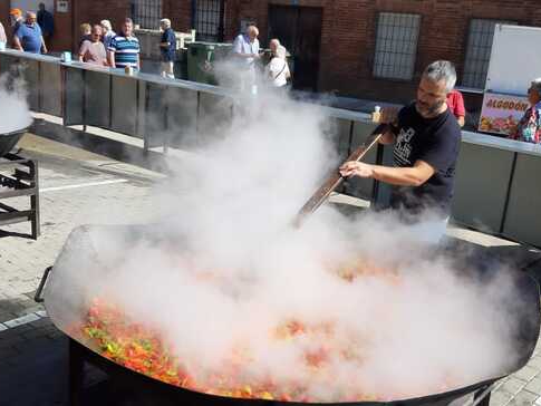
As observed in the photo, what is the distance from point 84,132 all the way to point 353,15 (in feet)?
29.6

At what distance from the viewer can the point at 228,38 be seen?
18666 mm

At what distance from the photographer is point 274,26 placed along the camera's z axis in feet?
59.5

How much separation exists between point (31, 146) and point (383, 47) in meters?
10.3

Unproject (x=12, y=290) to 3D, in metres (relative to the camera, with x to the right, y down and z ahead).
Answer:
(-1.84, 0.63, 4.65)

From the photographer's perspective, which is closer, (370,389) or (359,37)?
(370,389)

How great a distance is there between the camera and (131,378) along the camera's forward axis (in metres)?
2.27

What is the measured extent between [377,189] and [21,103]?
3959 mm

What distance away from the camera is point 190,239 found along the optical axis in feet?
11.1

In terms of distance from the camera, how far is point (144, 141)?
9.17m

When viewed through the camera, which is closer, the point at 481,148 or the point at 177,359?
the point at 177,359

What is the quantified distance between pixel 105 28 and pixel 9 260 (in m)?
8.84

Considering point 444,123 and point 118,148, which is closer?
point 444,123

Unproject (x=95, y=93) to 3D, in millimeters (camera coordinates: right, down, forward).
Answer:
(-2701, -1698, 9979)

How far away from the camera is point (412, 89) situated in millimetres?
16440

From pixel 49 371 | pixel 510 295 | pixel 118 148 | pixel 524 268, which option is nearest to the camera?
pixel 510 295

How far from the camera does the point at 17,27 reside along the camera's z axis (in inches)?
517

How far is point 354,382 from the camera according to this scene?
95.7 inches

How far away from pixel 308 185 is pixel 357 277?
1610 mm

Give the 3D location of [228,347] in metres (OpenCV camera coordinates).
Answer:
(-0.17, 0.58, 2.57)

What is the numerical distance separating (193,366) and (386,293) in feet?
3.53

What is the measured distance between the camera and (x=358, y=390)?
237cm

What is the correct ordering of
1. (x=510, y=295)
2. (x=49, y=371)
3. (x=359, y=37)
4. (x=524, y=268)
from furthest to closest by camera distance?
(x=359, y=37), (x=524, y=268), (x=49, y=371), (x=510, y=295)
